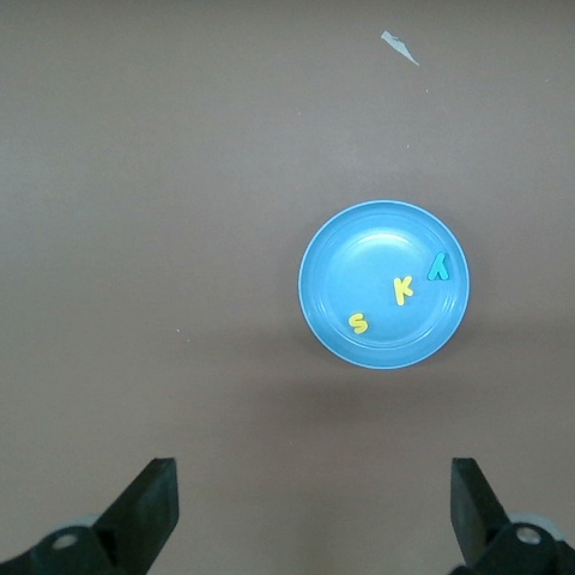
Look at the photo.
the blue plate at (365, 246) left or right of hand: Right.
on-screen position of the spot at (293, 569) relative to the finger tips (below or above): Below.
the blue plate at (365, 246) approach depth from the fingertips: 0.40 m.
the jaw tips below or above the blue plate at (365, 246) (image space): Below.
